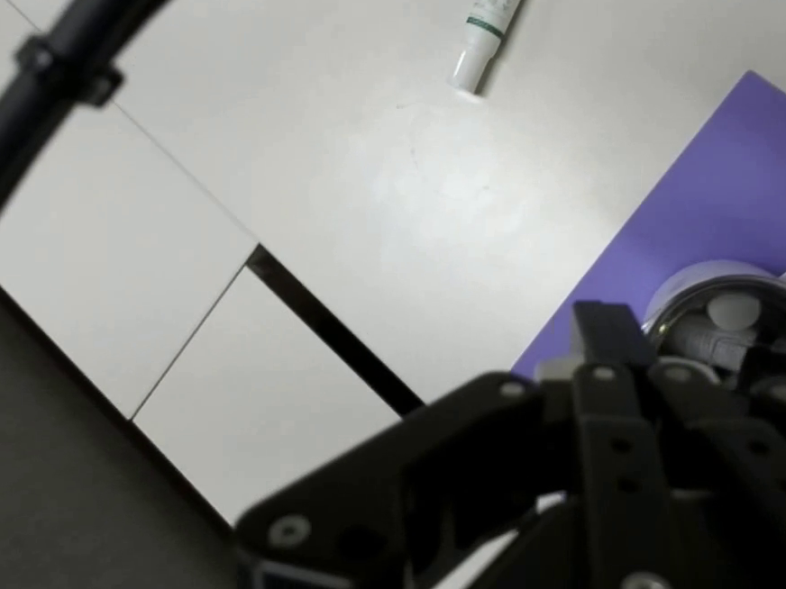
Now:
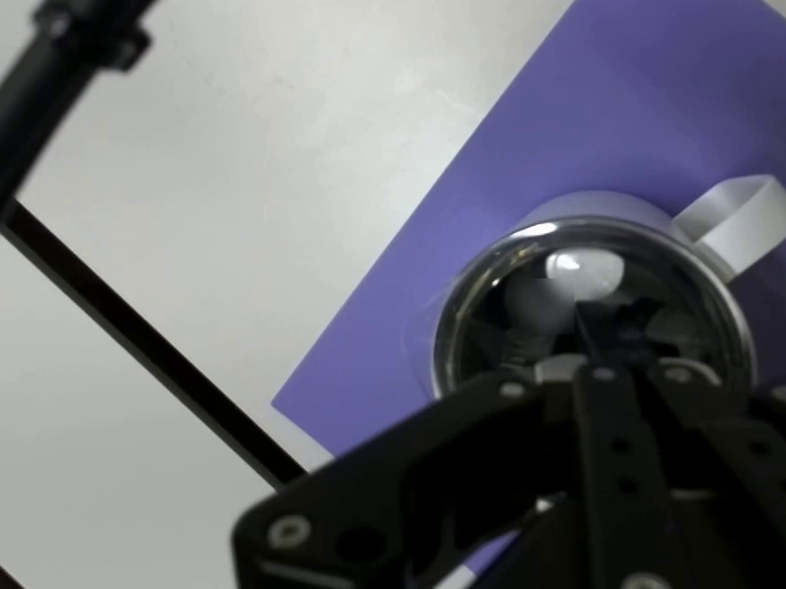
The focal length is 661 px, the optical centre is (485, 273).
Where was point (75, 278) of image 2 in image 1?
[329, 330]
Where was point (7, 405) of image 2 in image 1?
[273, 425]
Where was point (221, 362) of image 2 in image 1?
[436, 390]
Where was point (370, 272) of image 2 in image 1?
[551, 321]
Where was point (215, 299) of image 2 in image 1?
[434, 343]
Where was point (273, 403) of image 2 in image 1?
hidden
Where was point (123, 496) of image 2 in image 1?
hidden
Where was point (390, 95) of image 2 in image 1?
[568, 196]
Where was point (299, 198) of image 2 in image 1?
[499, 269]
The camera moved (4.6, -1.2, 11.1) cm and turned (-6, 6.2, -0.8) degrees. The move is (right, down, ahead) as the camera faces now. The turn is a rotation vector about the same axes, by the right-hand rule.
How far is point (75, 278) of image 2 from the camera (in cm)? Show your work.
Match in image 1: (329, 330)
Lens distortion: small
With the camera's turn undone = (329, 330) rotated by (6, -6.2, 0.8) degrees = (252, 259)
Parallax in x = 252 − 75 = 177 px
Pixels from centre = 252 − 485 = -233 px
Depth = (focal length × move right − pixels from centre × move ahead) / parallax = (661 × 4.6 − (-233) × 11.1) / 177 = (3040.6 − (-2586.3)) / 177 = 5626.9 / 177 = 31.8 cm
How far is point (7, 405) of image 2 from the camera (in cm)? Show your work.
Match in image 1: (273, 425)
Lens distortion: small
With the camera's turn undone = (273, 425) rotated by (6, -6.2, 0.8) degrees = (194, 355)
Parallax in x = 194 − 7 = 187 px
Pixels from centre = 194 − 485 = -291 px
Depth = (focal length × move right − pixels from centre × move ahead) / parallax = (661 × 4.6 − (-291) × 11.1) / 187 = (3040.6 − (-3230.1)) / 187 = 6270.7 / 187 = 33.5 cm
